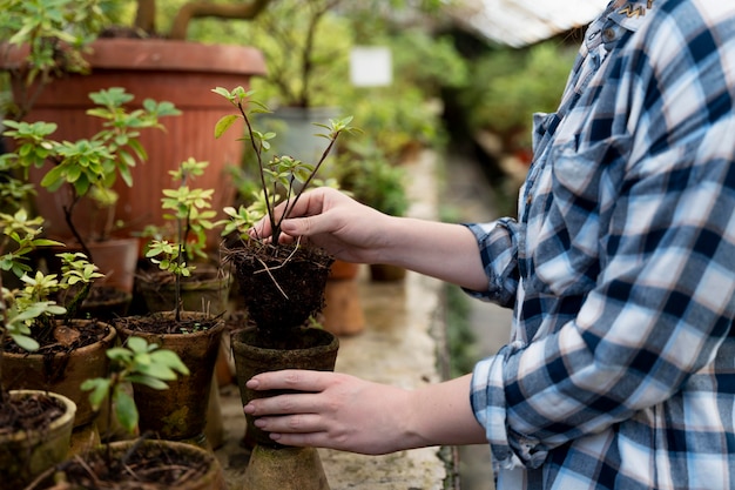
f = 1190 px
i need the depth for the young plant @ <272, 261>
Give it in meters.
Answer:
1.26 meters
is the potted plant @ <180, 321> behind the large terracotta planter @ <162, 147> depth-wise
Reply YES or NO.
Answer:
NO
Give me the range from the camera to the point at <705, 138>. Give it in meters.
Answer:
1.04 meters
How far is it from the large terracotta planter @ <162, 147> over to the young plant @ <272, 261>, in meters?
Answer:
0.77 meters
Estimate how far the potted plant @ <180, 321> lies from the point at <617, 167> in the physical scene. Give it in meters.
Answer:
0.53 meters
Distance from the point at <705, 138> to the point at <690, 69>, in meters?
Answer:
0.07 meters
the depth at the point at <214, 182>, in meters?
Answer:
2.08 meters
does the camera sit more than 0.5 meters from the point at <617, 167>
Reply YES or NO.
Answer:
YES
